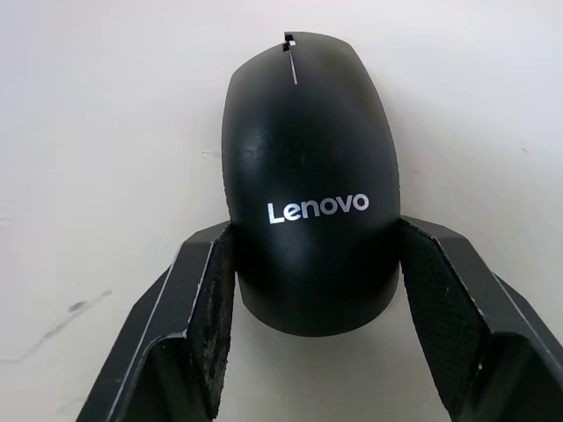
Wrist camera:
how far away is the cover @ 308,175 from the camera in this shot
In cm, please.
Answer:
Judging by eye, the cover @ 308,175 is 8.8 cm from the camera.
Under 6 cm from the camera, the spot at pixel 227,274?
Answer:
No
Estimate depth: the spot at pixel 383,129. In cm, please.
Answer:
The depth at the spot at pixel 383,129 is 10.3 cm.
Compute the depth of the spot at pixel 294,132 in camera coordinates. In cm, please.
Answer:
Seen from the camera, the spot at pixel 294,132 lies at a depth of 9.3 cm.
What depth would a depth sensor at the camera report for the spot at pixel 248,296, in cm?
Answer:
Along the camera's viewing axis, the spot at pixel 248,296 is 9.4 cm out.
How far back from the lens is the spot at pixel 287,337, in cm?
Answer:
The distance from the camera to the spot at pixel 287,337 comes out to 9.6 cm.
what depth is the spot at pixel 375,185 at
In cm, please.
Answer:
In camera coordinates, the spot at pixel 375,185 has a depth of 9.1 cm.
